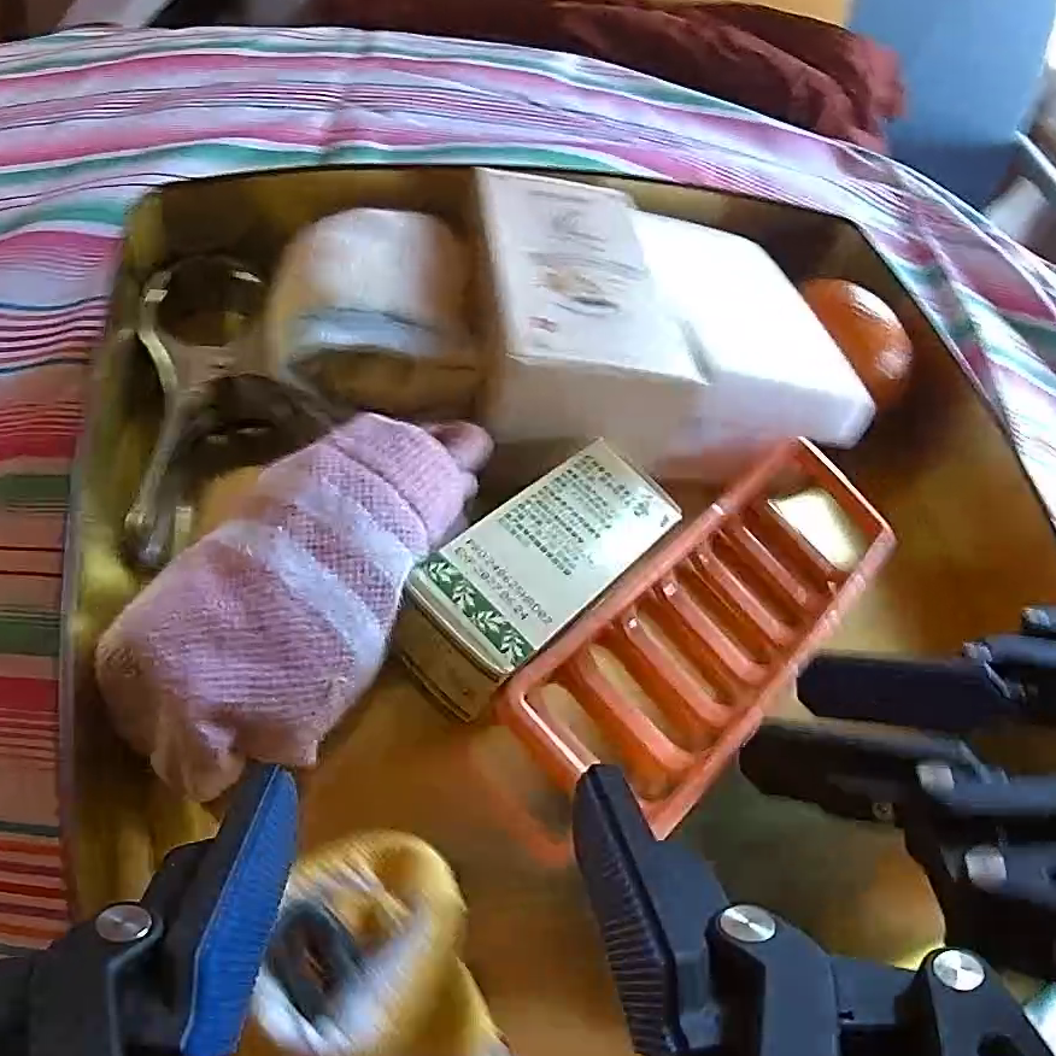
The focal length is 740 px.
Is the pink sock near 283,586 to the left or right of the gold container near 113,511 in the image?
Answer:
right
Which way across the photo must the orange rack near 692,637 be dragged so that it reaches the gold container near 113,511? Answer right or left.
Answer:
left
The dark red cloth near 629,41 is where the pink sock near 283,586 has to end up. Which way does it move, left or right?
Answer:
right
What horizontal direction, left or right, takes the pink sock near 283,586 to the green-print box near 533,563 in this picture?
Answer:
right
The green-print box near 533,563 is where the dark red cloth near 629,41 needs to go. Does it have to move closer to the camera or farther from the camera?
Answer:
closer
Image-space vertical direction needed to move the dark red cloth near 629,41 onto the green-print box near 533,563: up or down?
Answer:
down
